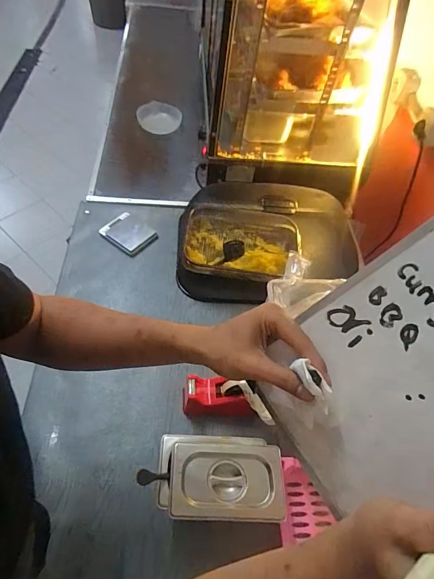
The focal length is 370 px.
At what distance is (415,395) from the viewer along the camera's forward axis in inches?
11.42

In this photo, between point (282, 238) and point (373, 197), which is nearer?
point (282, 238)

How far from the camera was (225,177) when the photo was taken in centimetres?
107.2

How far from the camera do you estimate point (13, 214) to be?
2.231m

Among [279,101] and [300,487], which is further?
[279,101]

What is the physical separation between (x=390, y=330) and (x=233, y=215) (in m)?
0.779

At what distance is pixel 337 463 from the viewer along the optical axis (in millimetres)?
321

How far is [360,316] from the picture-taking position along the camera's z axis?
0.311 meters

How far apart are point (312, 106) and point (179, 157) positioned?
474 mm

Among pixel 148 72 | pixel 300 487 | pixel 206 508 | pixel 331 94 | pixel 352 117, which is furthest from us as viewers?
pixel 148 72

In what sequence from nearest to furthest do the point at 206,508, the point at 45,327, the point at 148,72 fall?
the point at 45,327 < the point at 206,508 < the point at 148,72

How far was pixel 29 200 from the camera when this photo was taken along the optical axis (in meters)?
2.275

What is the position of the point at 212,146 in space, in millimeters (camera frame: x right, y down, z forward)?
(-15, -395, 1042)

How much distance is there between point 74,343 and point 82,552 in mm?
395

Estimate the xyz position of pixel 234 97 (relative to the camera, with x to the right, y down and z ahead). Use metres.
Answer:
(0.050, -0.576, 1.137)

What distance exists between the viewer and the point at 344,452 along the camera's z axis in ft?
1.046

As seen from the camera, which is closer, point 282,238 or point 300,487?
point 300,487

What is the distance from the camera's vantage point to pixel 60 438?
2.180ft

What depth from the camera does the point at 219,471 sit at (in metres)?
0.578

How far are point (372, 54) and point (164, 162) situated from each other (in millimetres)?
659

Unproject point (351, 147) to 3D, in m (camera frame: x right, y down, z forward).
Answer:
(0.405, -0.430, 1.162)

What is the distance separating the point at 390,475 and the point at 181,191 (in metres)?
0.967

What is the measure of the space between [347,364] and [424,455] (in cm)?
8.7
